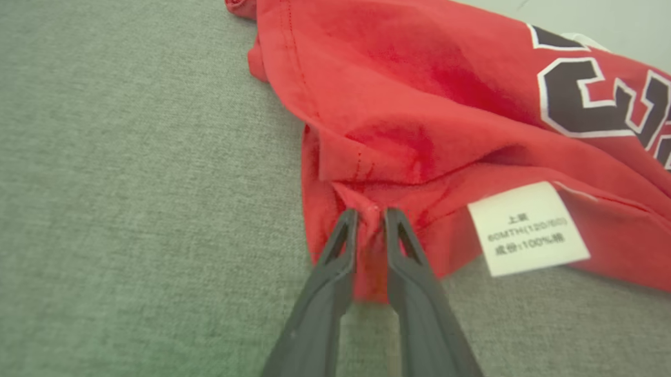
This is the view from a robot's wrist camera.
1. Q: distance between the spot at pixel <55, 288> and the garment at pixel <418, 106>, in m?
0.132 meters
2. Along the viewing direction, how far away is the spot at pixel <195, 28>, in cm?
18.5 centimeters
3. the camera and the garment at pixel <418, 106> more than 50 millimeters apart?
yes
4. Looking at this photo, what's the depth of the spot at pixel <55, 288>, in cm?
9.2 centimeters
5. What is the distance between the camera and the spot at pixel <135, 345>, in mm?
87 millimeters
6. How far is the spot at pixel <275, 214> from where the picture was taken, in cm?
11.7 centimeters
